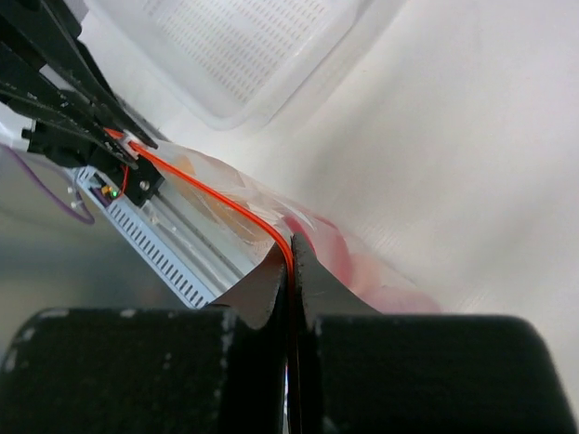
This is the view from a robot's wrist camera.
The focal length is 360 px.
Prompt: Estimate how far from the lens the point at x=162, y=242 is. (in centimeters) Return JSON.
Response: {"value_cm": 53.4}

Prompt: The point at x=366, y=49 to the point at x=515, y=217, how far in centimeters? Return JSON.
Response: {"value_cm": 27.7}

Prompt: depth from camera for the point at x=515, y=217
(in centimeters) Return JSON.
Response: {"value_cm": 39.2}

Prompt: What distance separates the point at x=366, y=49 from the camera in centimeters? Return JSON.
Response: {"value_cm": 47.5}

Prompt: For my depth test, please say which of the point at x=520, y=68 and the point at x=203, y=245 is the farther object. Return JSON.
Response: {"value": "point at x=203, y=245"}

